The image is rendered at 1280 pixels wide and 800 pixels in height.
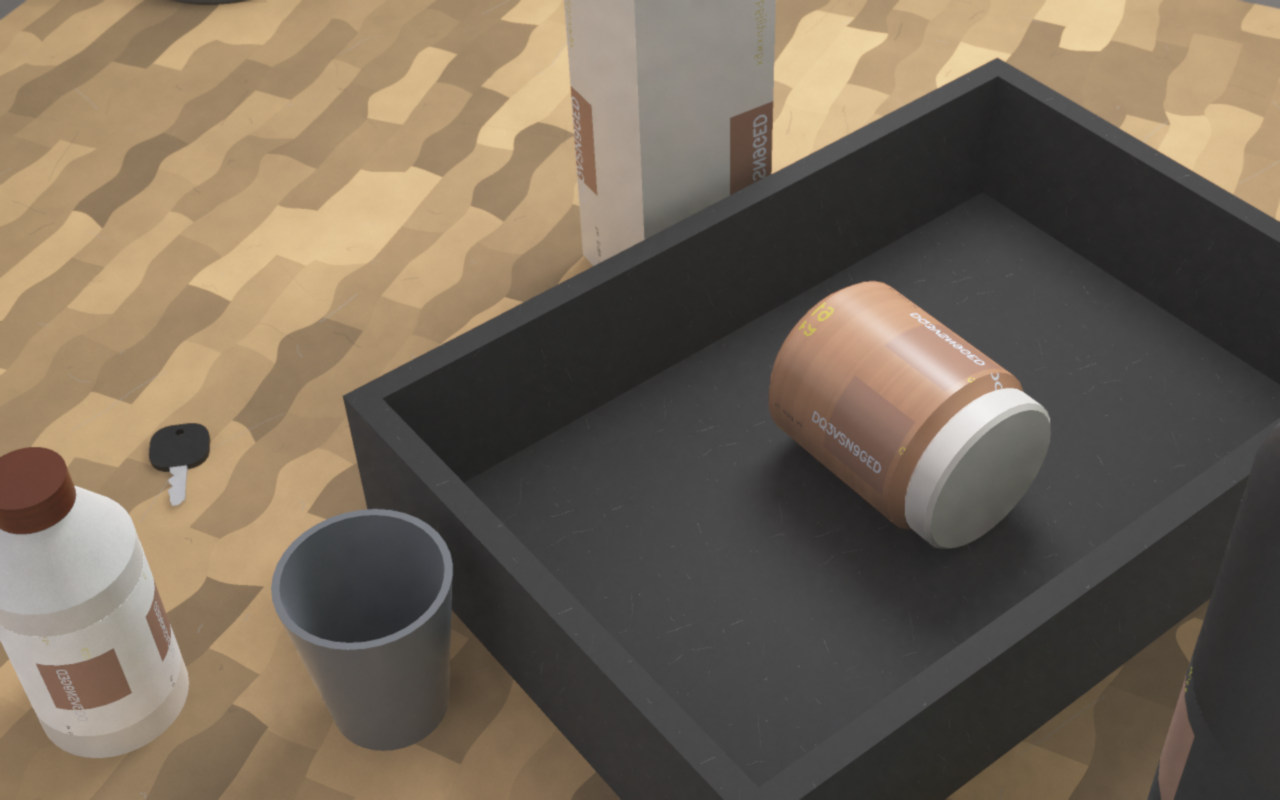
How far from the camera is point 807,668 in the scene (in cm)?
68.5

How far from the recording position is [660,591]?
716mm

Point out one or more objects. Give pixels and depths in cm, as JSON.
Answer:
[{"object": "bottle", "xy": [82, 612], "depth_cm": 61.3}, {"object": "cup", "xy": [365, 601], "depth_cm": 67.7}]

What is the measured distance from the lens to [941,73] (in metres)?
0.983

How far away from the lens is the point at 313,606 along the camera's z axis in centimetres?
65.8

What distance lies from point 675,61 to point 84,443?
323 mm

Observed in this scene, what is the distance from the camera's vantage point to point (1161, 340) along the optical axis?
2.670 feet

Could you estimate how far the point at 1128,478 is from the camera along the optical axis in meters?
0.752

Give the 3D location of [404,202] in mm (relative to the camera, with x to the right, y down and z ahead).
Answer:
(-126, -105, 915)

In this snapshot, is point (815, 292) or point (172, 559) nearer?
point (172, 559)

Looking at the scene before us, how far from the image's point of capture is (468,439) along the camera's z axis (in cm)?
74.9

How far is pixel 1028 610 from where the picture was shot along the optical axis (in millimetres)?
612

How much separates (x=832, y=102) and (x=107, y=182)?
0.403m

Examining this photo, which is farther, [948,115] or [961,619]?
[948,115]

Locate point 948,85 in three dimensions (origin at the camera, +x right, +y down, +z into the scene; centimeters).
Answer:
(15.2, -15.5, 84.4)

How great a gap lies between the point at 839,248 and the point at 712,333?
0.267 ft

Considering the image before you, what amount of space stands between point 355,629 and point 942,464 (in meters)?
0.241
